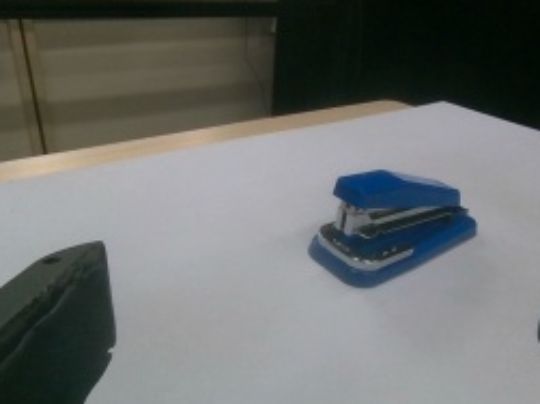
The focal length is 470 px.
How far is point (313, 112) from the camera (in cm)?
67.5
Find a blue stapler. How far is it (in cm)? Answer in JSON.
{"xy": [401, 222], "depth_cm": 31.6}
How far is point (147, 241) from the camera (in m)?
0.32
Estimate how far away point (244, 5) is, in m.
1.44
